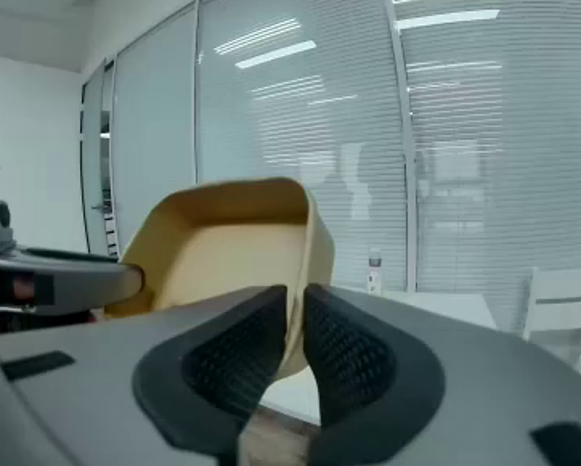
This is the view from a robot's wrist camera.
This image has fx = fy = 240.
(1) Point (x=325, y=118) and point (x=206, y=65): which is further from the camera?
Solution: Point (x=206, y=65) is deeper.
(2) Point (x=166, y=282) and point (x=414, y=163): which is further from the camera?
Solution: Point (x=414, y=163) is deeper.
(3) Point (x=119, y=63) and point (x=406, y=278): which is further from the camera?
Solution: Point (x=119, y=63) is deeper.
